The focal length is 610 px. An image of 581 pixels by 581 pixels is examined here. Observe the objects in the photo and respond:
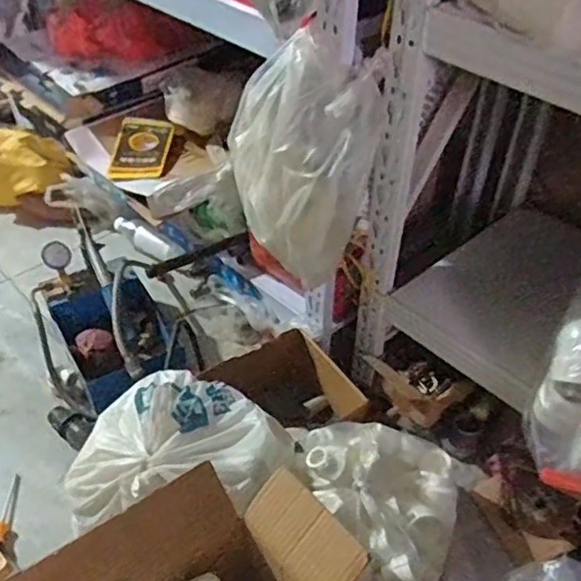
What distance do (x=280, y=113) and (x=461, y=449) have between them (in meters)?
0.67

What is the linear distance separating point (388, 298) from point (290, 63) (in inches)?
16.32

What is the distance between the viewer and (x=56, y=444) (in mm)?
1067

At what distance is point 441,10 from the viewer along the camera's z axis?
70.9cm

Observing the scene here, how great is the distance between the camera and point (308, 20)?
2.554ft

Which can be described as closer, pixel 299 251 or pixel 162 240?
pixel 299 251

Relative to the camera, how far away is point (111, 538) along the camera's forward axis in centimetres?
72.0

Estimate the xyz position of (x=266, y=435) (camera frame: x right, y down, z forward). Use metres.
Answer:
(-0.035, 0.211, 0.855)

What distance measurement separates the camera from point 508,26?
0.66 meters

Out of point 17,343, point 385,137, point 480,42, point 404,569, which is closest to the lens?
point 480,42

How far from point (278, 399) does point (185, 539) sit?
418 mm

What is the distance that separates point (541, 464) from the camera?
82.2 cm

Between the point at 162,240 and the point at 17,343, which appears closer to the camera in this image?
the point at 17,343

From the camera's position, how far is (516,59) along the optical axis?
2.194 feet

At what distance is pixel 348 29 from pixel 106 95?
843mm

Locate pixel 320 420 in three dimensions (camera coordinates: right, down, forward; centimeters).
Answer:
(5.7, 25.0, 112.9)

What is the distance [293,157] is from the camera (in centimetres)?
80.4

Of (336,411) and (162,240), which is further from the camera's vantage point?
(162,240)

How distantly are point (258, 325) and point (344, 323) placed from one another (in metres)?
0.21

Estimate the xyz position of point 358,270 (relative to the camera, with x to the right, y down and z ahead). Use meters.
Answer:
(0.116, -0.030, 1.045)

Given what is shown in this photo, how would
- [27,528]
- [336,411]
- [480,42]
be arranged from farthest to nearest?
1. [336,411]
2. [27,528]
3. [480,42]

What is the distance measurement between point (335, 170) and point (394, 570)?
0.53 metres

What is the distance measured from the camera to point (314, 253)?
2.784ft
